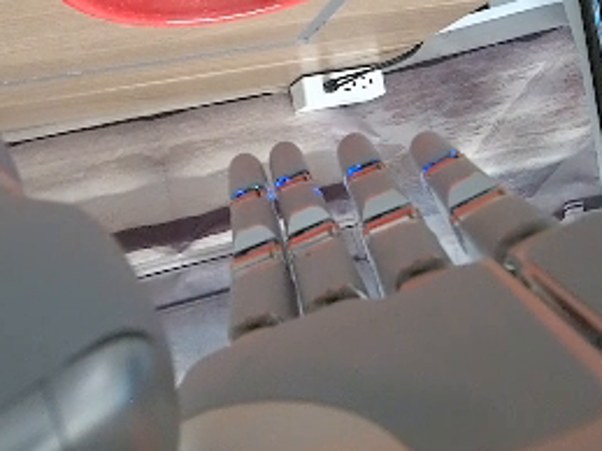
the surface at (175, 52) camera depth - 526 mm
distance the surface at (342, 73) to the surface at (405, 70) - 134 mm
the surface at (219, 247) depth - 790 mm
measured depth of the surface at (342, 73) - 837 mm
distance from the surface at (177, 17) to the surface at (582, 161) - 819 mm
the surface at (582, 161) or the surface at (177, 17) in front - The surface at (177, 17)
